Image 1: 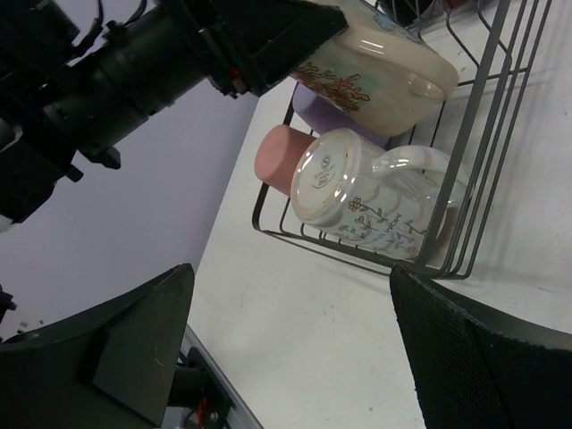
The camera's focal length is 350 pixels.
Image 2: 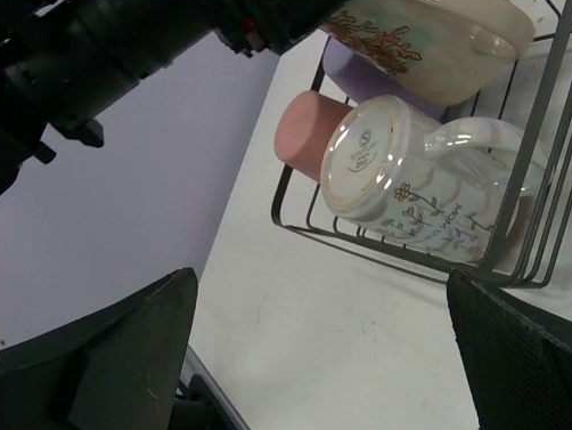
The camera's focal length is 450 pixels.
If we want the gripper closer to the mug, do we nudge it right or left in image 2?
Right

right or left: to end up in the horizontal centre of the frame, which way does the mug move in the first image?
Left

